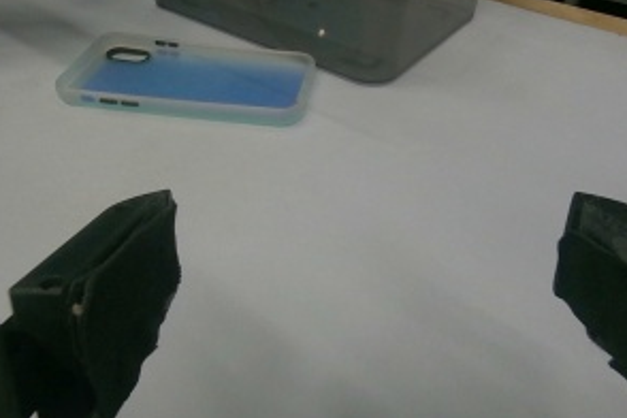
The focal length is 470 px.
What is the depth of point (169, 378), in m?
0.154
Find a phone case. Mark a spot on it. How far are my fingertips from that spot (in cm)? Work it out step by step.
Where the fingertips would meet: at (355, 218), depth ≈ 11.2 cm
Phone case: at (139, 73), depth ≈ 29.8 cm
Ahead = object depth - fingertip depth = 29.8 - 11.2 = 18.6 cm
Right of the fingertips ≈ -12.5 cm
Down from the fingertips ≈ -8.2 cm
Distance = √(ahead² + right² + down²) = √(18.6² + (-12.5)² + (-8.2)²) = 23.9 cm
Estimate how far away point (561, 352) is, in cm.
16.4
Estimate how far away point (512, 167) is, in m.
0.239
